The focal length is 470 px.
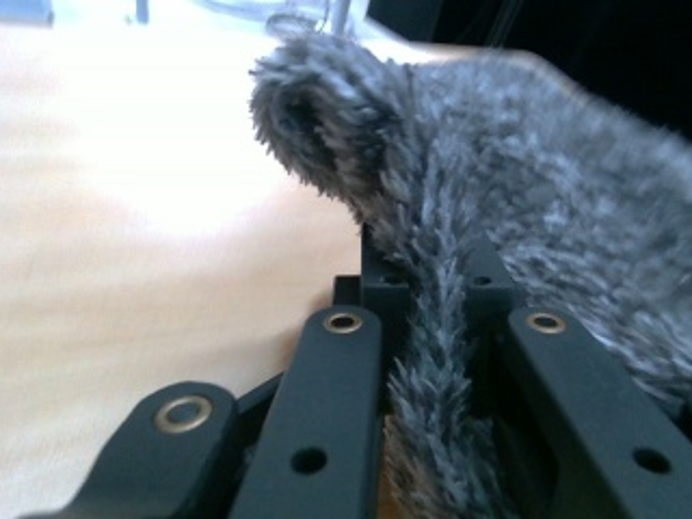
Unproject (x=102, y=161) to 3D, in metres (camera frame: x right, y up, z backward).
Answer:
(-0.131, 0.053, -0.266)

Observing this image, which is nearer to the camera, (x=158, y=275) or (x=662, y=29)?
(x=158, y=275)

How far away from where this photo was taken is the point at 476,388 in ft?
0.277

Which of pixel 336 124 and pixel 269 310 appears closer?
pixel 336 124

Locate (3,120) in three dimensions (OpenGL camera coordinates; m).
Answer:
(-0.186, 0.076, -0.272)

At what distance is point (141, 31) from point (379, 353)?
0.398 meters

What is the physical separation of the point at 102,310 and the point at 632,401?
20.1cm

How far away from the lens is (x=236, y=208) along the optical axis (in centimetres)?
26.4

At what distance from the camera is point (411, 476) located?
0.080 m

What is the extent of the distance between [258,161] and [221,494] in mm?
259

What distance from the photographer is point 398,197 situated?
3.65 inches

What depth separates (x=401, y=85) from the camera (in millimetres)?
99

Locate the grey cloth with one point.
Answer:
[580, 217]

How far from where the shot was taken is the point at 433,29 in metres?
1.855

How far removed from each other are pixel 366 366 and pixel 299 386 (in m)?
0.010

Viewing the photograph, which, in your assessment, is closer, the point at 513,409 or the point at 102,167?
the point at 513,409

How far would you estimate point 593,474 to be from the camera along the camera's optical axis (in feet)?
0.159

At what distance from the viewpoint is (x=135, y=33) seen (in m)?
0.373
